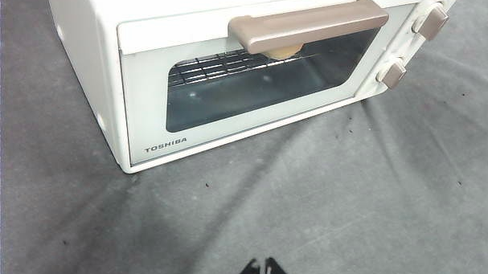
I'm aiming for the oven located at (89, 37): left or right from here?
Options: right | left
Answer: left
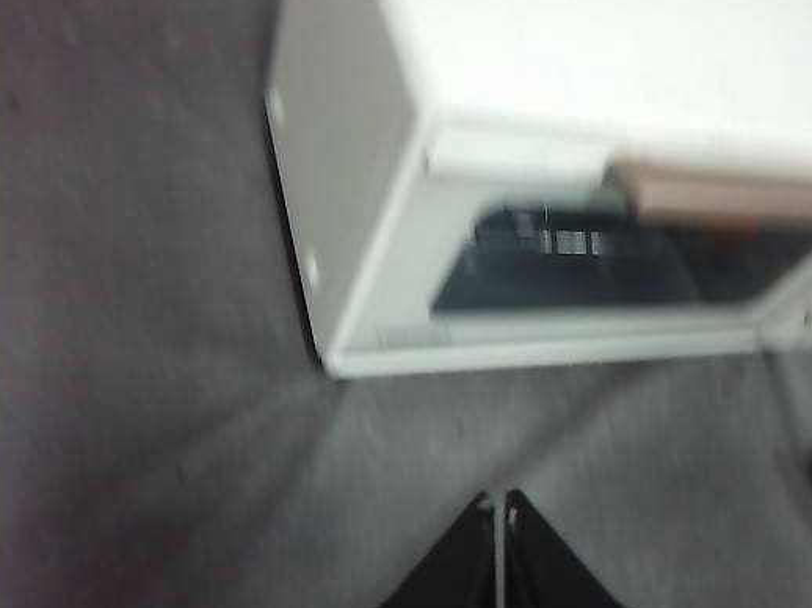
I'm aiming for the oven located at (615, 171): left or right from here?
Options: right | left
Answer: right
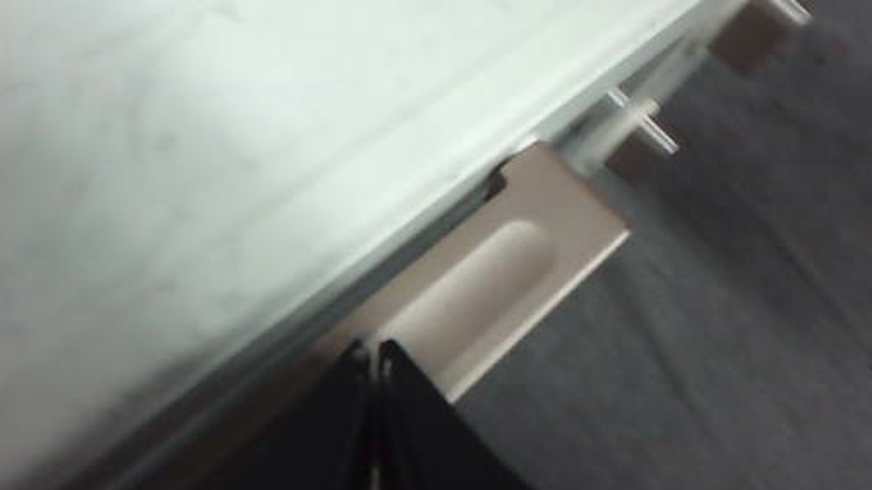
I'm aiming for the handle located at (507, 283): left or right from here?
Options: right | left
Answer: right
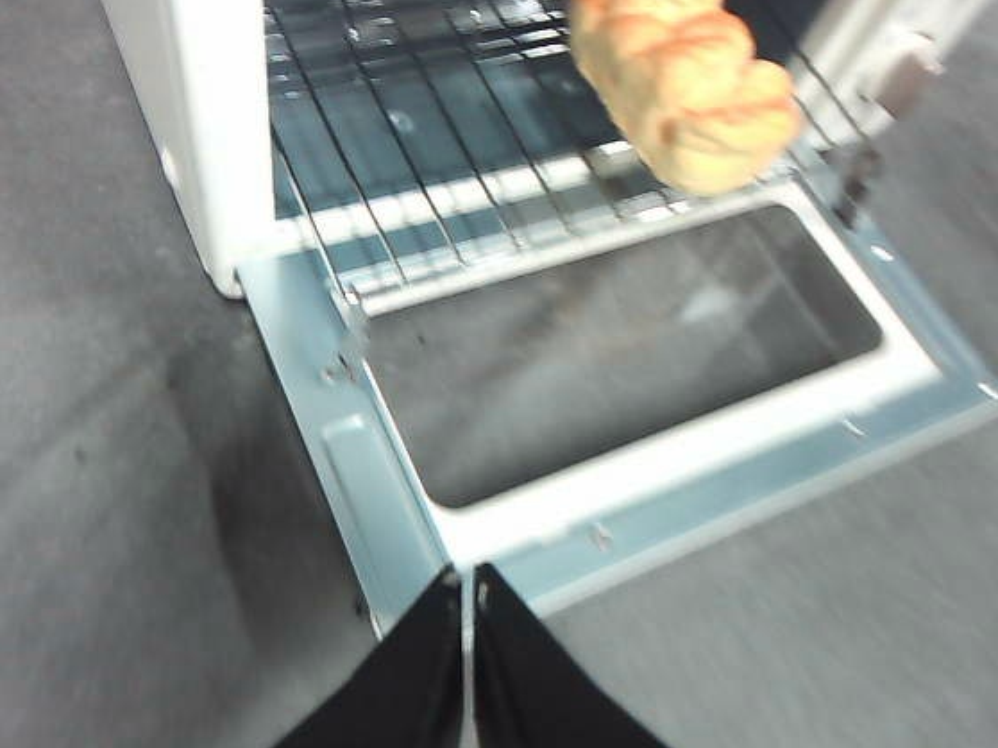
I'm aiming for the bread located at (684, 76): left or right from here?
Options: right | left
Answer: right
